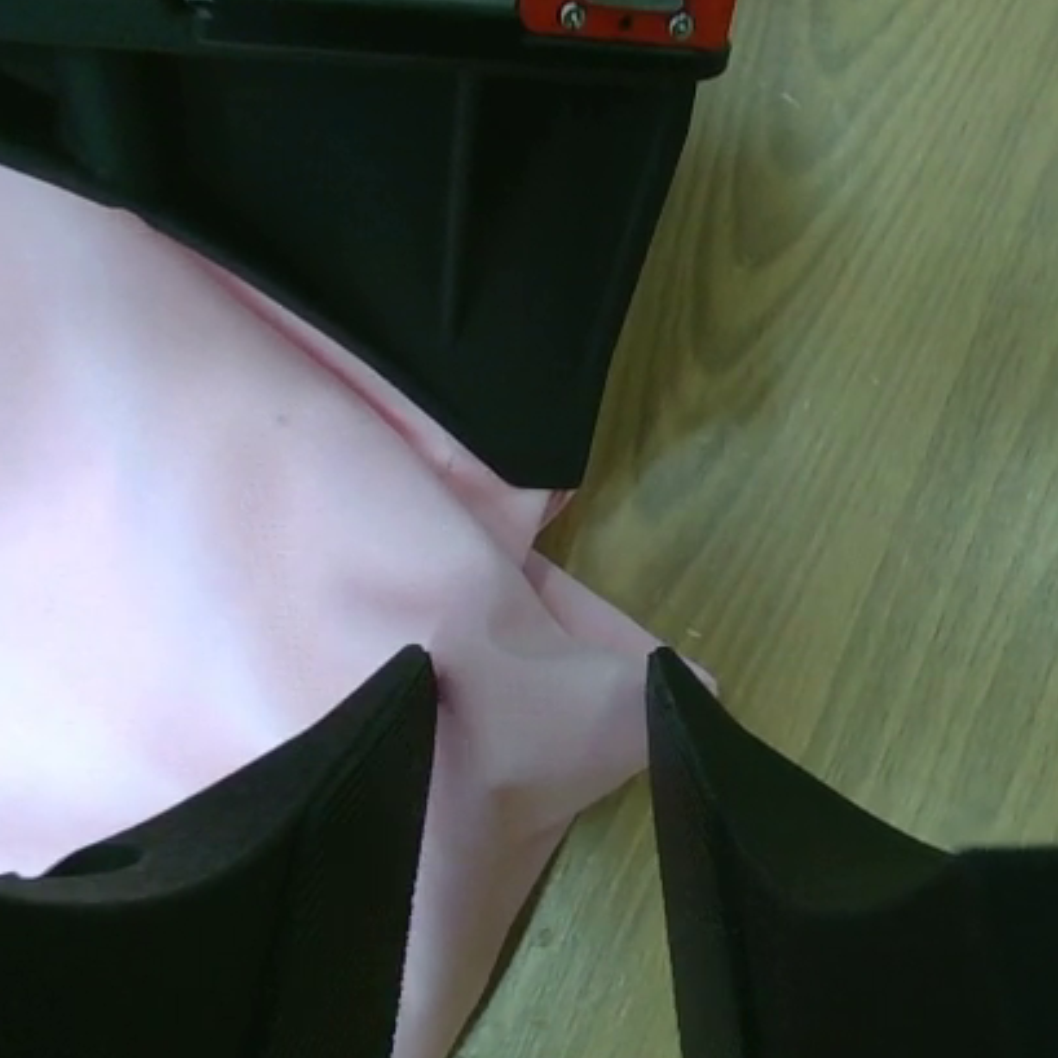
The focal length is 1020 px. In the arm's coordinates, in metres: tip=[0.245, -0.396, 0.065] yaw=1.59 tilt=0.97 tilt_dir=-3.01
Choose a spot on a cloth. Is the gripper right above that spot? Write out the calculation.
Cloth: pixel (91, 521)
Where the gripper would land: (550, 670)
Gap right in the image ≈ -0.084 m
Gap up in the image ≈ 0.027 m
Image right, in the arm's axes = (cos(yaw), sin(yaw)) = (cos(1.59), sin(1.59)) = (-0.019, 1.000)
Image up, in the arm's axes = (-sin(yaw), cos(yaw)) = (-1.000, -0.019)
Move = gap right × image right + gap up × image up = -0.084 × (-0.019, 1.000) + 0.027 × (-1.000, -0.019) = (-0.025, -0.085) m
Target = tip + move = (0.245, -0.396) + (-0.025, -0.085) = (0.220, -0.481) m
Distance to move = √((-0.025)² + (-0.085)²) = 0.089 m
Lined up (within 0.02 m)? 0.089 ≥ 0.02, so no
